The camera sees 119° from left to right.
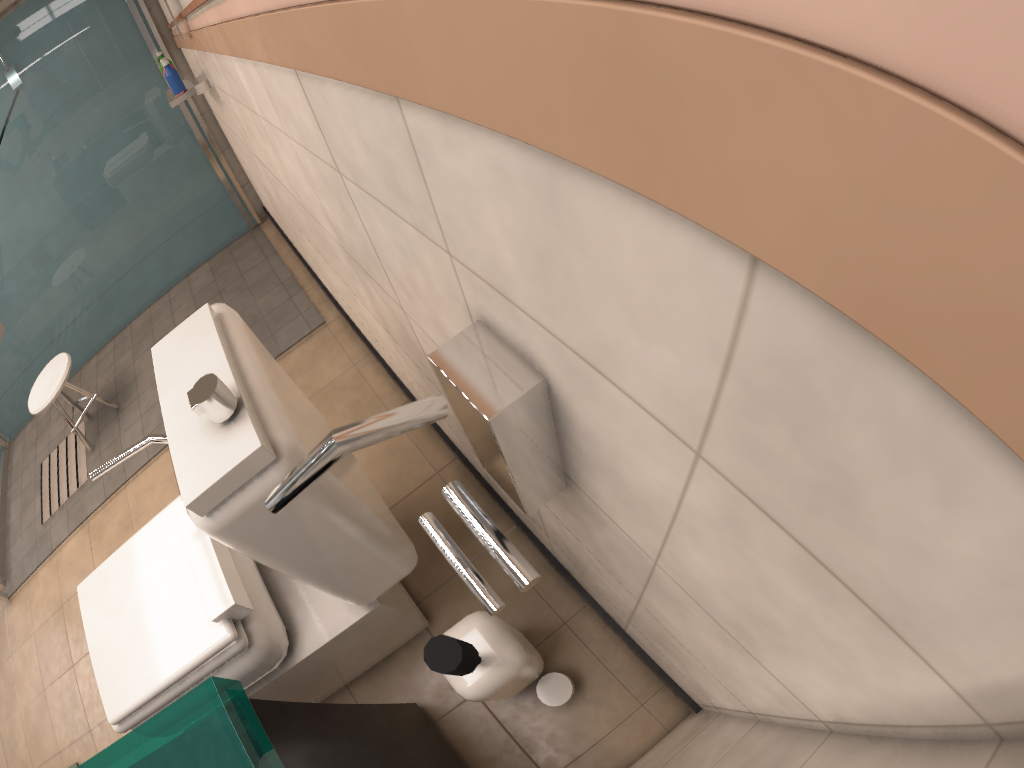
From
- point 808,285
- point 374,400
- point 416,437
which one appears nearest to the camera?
point 808,285

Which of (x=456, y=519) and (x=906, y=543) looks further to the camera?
(x=456, y=519)

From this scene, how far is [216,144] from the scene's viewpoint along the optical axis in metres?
2.494

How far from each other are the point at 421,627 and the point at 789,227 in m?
1.499

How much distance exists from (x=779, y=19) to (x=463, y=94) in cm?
18.6

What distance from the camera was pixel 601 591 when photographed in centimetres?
107.6

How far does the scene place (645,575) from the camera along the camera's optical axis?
0.633 meters

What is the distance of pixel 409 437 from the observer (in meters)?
1.794

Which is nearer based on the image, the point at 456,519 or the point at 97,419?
the point at 456,519

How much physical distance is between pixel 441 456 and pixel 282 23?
58.52 inches

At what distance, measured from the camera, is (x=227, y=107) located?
1.445 metres

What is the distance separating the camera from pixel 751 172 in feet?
0.445

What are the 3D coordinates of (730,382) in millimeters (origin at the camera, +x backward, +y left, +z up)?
(-235, -112, 1)

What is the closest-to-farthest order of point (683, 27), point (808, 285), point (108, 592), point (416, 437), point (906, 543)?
point (683, 27) → point (808, 285) → point (906, 543) → point (108, 592) → point (416, 437)

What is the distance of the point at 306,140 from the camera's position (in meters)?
0.681

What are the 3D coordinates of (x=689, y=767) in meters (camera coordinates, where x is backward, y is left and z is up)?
(-0.683, -0.333, -0.719)

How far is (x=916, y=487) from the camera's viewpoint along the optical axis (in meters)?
0.156

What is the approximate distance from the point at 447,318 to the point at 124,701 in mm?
1193

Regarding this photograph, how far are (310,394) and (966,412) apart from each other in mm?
2147

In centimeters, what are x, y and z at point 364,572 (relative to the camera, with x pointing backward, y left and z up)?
(-94.0, 30.6, -39.2)

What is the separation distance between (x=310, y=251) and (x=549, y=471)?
1638 mm

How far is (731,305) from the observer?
0.201 metres

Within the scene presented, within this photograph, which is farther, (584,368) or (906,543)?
(584,368)
